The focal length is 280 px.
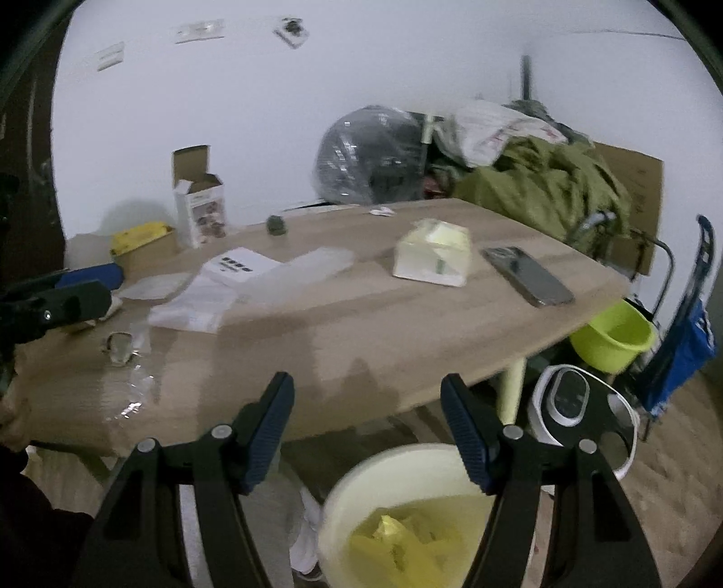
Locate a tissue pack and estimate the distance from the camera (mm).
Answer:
(432, 258), 326 mm

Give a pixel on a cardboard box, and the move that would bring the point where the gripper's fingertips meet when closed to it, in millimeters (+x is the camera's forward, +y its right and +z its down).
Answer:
(199, 209), offset (343, -345, -230)

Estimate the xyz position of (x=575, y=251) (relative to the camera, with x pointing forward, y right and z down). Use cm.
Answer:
(43.3, 42.5, -10.3)

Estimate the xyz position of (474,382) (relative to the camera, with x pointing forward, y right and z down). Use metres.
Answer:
(0.224, 0.096, 0.070)

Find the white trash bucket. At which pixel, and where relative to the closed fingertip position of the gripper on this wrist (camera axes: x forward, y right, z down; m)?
(406, 480), offset (0.179, 0.053, 0.198)

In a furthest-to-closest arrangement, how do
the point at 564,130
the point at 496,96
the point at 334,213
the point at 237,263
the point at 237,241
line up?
the point at 496,96, the point at 564,130, the point at 334,213, the point at 237,241, the point at 237,263

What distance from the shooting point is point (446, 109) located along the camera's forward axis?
1039 mm

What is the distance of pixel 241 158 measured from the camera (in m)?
0.722

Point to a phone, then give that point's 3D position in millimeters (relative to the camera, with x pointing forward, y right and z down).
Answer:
(525,276), at (332, 219, -36)

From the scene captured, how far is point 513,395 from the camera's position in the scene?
44.4cm

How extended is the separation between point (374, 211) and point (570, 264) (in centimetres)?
45.8

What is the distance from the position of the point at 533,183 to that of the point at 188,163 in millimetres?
853

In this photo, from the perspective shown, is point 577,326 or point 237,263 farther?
point 237,263

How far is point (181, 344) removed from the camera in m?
0.254

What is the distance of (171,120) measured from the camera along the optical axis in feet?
1.707

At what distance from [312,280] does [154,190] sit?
26.92 inches

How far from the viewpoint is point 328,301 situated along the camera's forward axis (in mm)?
319

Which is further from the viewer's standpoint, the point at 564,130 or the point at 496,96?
the point at 496,96

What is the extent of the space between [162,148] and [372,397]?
0.870 metres

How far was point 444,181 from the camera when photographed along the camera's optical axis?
0.885 m

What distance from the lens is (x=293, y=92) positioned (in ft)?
2.258
